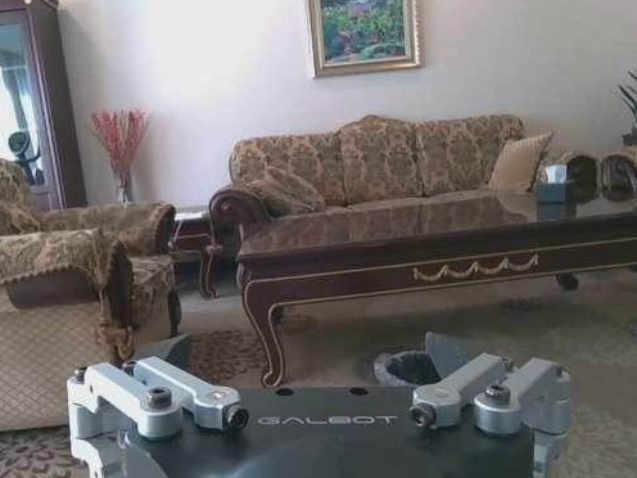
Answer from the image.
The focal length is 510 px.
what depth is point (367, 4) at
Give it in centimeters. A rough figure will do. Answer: Somewhere near 362 centimeters.
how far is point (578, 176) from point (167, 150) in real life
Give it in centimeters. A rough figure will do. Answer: I'd say 270 centimeters.
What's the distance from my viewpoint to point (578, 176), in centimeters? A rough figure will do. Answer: Maybe 295 centimeters.
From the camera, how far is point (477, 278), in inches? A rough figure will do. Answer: Roughly 73 inches from the viewpoint.
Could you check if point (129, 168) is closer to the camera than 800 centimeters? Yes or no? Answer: yes
